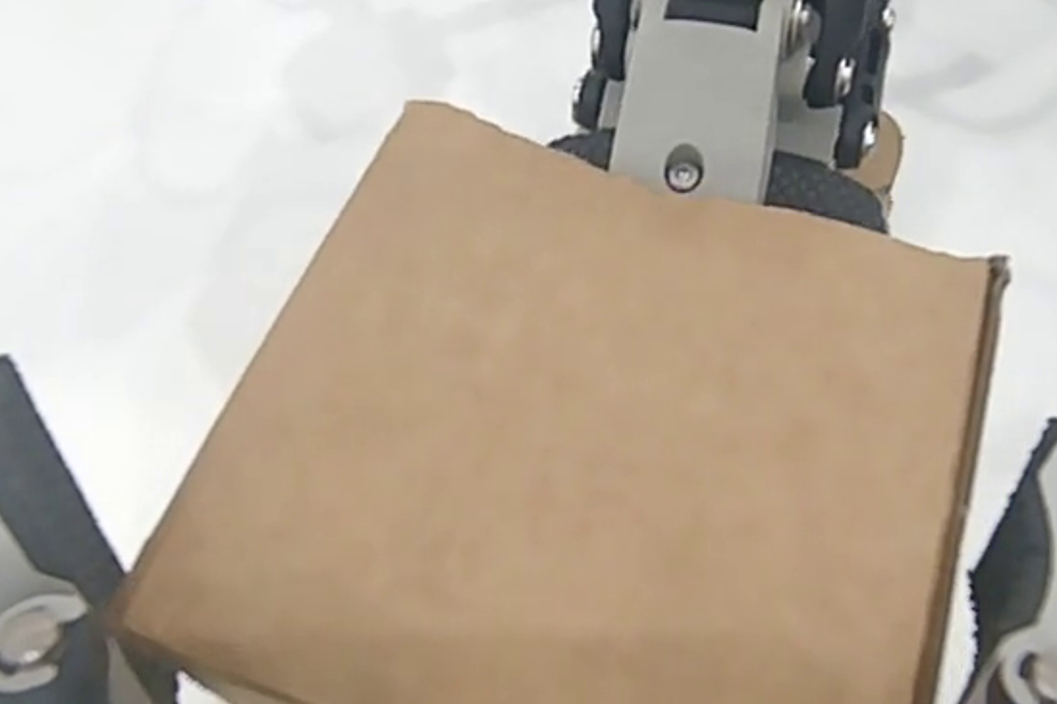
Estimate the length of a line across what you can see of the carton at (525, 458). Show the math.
Actual span ≈ 7.9 cm
Edges: (255, 356), (942, 617)
Span in pixels = √((942 - 255)² + (617 - 356)²) = 735 px
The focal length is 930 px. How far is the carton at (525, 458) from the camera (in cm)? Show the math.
Depth = focal length · actual span / span in pixels = 930 · 7.9 / 735 = 10.0 cm
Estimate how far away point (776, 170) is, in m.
0.141
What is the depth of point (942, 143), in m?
0.235
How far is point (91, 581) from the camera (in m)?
0.091
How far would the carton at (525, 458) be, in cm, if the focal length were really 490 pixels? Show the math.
Depth = focal length · actual span / span in pixels = 490 · 7.9 / 735 = 5.3 cm
